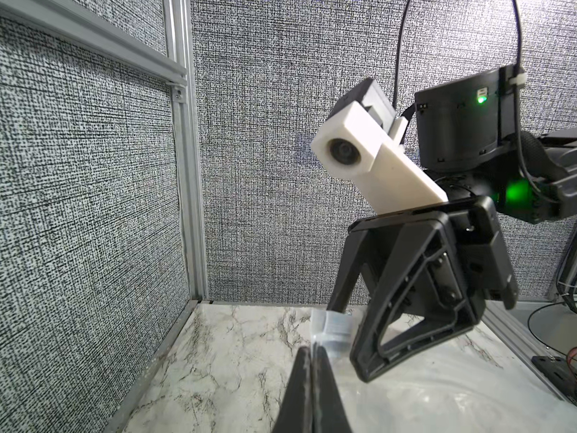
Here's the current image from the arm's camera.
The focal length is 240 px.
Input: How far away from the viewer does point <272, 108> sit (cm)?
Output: 52.5 cm
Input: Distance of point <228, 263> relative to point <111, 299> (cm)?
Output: 27.6 cm
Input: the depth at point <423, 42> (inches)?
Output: 19.0 in
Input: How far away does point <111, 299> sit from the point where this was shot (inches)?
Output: 15.0 in
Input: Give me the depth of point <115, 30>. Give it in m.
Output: 0.304 m
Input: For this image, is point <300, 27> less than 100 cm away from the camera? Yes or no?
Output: yes
